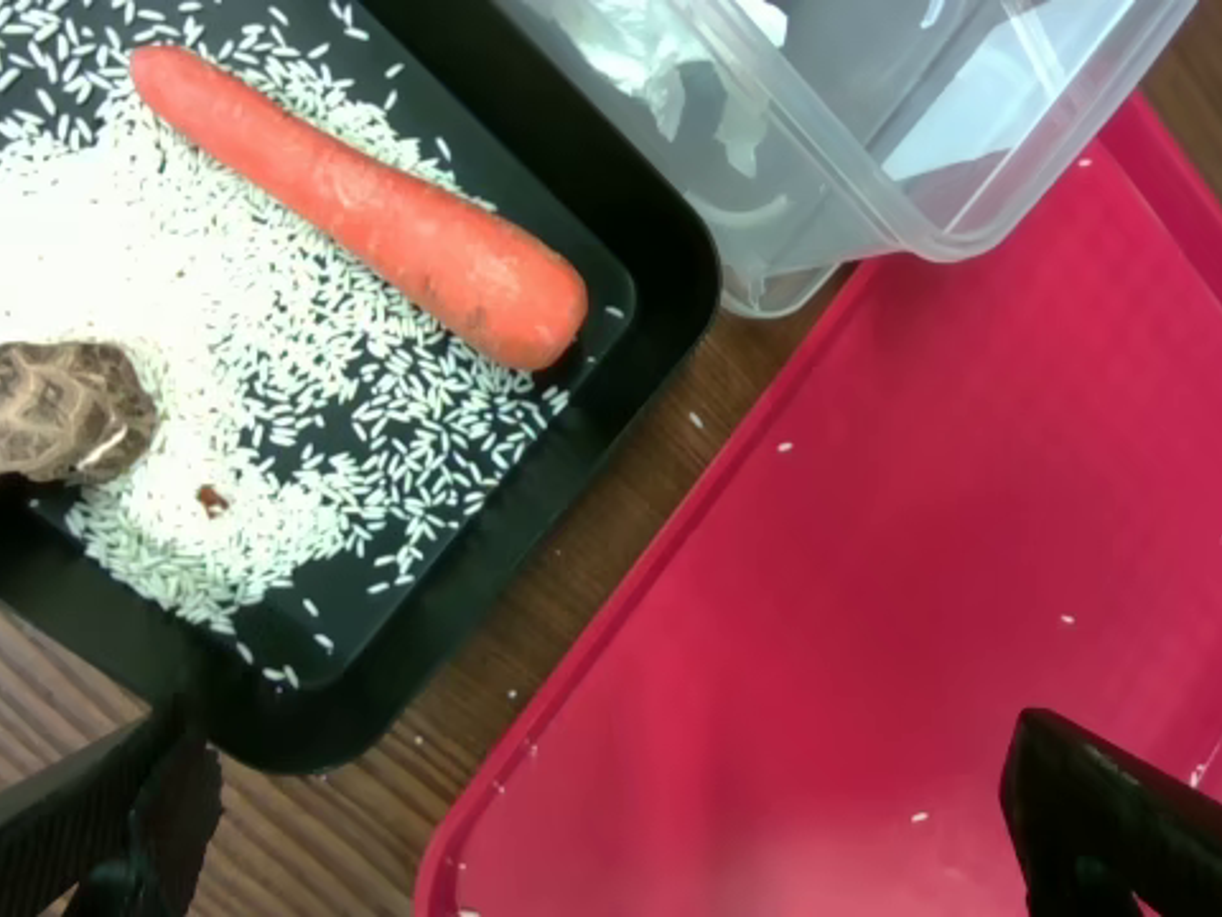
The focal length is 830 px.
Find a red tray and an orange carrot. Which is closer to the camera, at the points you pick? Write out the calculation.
Red tray: at (1062, 520), depth ≈ 33.4 cm
Orange carrot: at (464, 263), depth ≈ 21.8 cm
Comparison: 21.8 < 33.4
Closer: orange carrot
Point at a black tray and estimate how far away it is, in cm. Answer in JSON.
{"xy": [543, 156], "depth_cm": 24.7}
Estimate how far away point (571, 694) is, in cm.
26.8
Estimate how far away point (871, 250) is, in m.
0.213
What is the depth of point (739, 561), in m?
0.287
